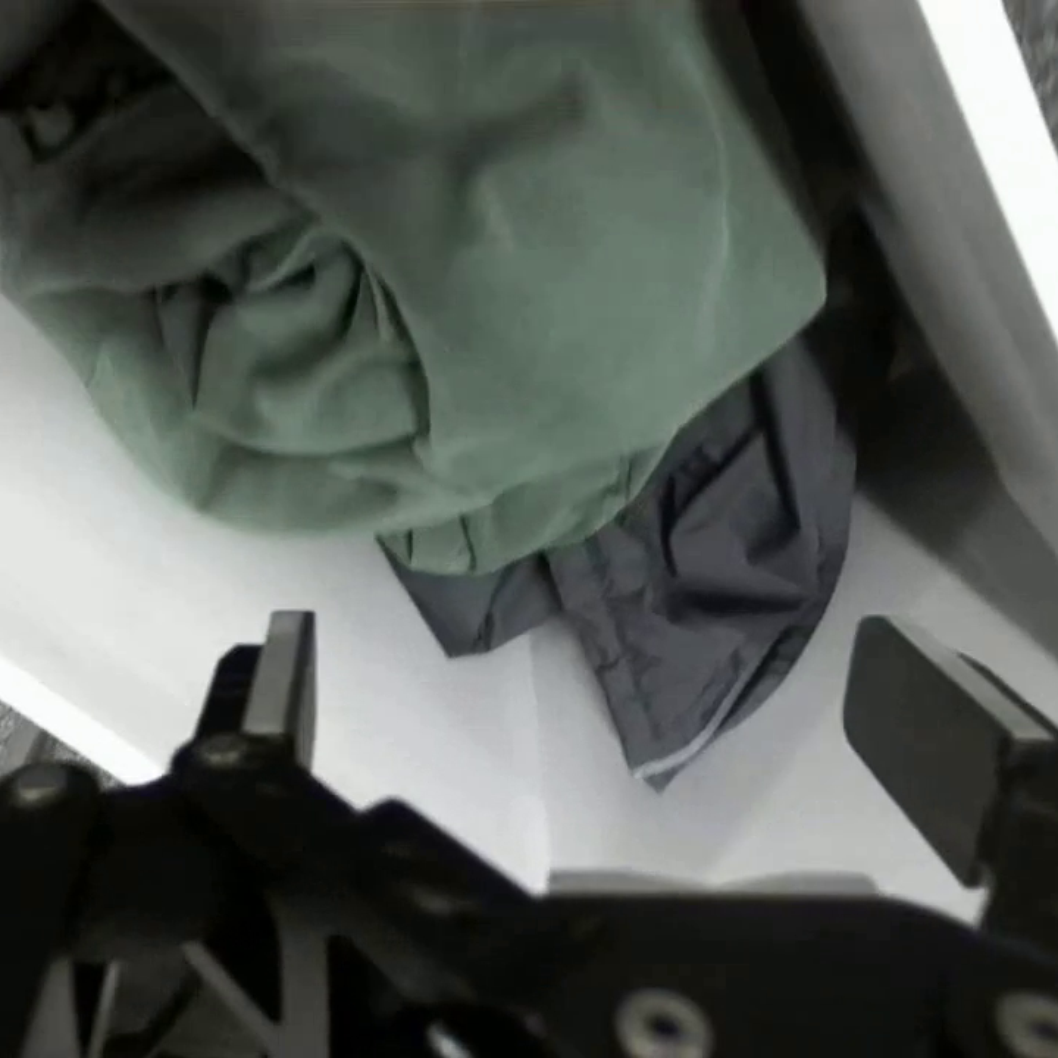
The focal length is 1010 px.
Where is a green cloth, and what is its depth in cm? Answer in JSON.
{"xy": [413, 252], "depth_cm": 37.9}
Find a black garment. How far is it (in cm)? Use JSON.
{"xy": [694, 589], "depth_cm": 64.3}
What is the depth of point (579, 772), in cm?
72.6
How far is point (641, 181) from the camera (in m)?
0.380
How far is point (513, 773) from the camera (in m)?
0.710
